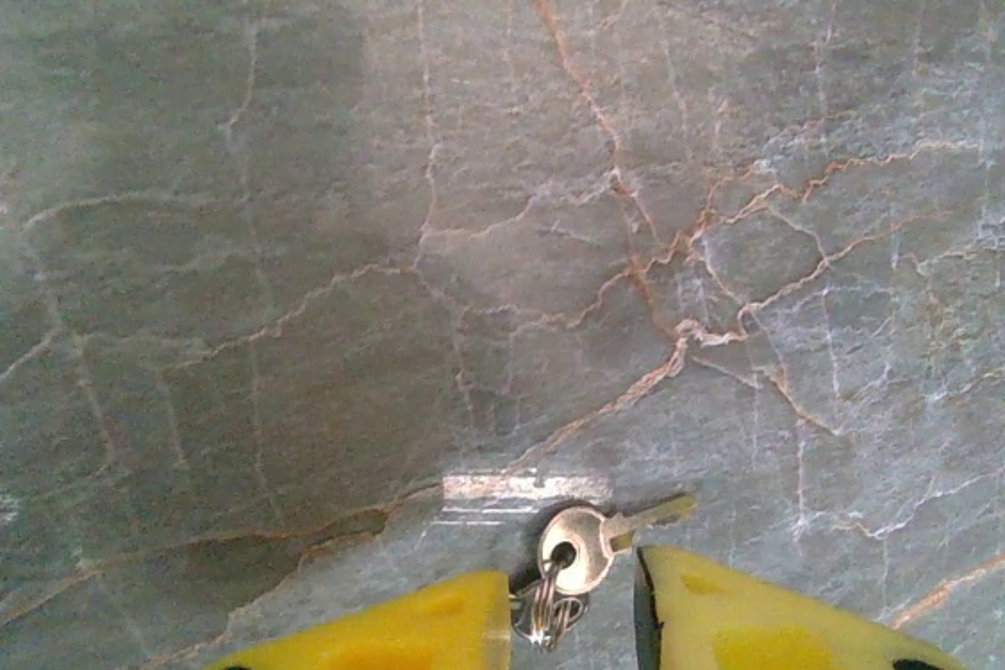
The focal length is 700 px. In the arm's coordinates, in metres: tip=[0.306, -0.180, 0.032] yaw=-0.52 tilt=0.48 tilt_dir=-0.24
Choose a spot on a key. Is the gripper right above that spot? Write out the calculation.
Key: pixel (598, 540)
Going straight down, the gripper lands at: (514, 508)
Offset right in the image ≈ 0.015 m
Offset up in the image ≈ -0.010 m
Image right, in the arm's axes = (cos(yaw), sin(yaw)) = (cos(-0.52), sin(-0.52)) = (0.868, -0.497)
Image up, in the arm's axes = (-sin(yaw), cos(yaw)) = (0.497, 0.868)
Move = offset right × image right + offset up × image up = 0.015 × (0.868, -0.497) + (-0.010) × (0.497, 0.868) = (0.008, -0.016) m
Goal = tip + move = (0.306, -0.180) + (0.008, -0.016) = (0.314, -0.196) m
Distance to move = √(0.008² + (-0.016)²) = 0.018 m
Lined up (within 0.02 m)? 0.018 < 0.02, so yes
